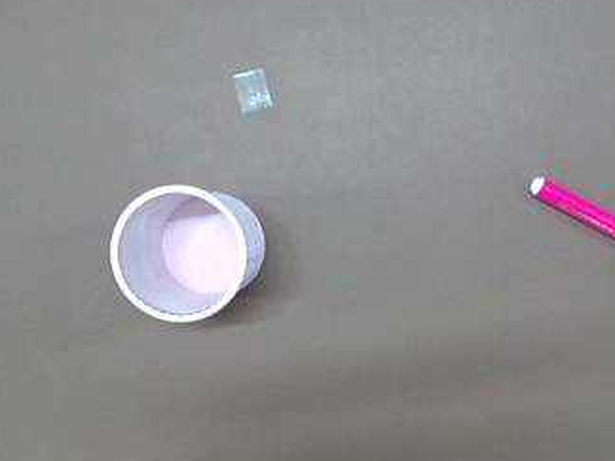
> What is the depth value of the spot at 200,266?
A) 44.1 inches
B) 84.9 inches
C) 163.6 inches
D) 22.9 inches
D) 22.9 inches
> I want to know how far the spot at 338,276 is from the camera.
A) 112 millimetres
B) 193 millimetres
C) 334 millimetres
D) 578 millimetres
D) 578 millimetres
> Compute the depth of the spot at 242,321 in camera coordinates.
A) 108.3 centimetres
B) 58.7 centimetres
B) 58.7 centimetres
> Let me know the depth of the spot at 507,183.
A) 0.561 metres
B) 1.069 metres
A) 0.561 metres
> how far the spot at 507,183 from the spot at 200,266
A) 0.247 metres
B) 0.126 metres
A) 0.247 metres
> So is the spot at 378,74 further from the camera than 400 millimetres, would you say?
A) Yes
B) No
A) Yes
